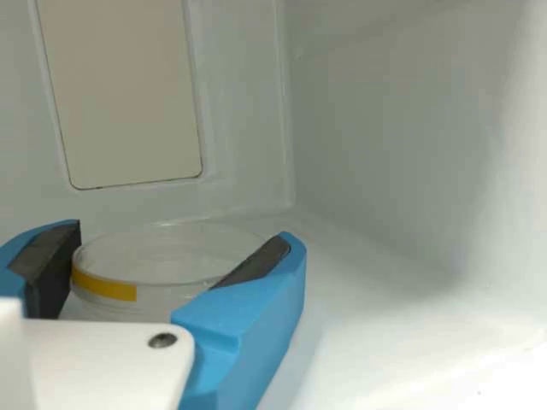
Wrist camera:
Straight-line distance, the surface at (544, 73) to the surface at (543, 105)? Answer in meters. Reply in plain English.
It comes to 0.010 m.
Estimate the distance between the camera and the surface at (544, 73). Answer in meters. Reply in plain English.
Depth: 0.120 m.
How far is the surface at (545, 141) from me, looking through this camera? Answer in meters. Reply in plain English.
About 0.123 m.
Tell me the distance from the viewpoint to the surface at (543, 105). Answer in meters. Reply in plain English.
Approximately 0.122 m.
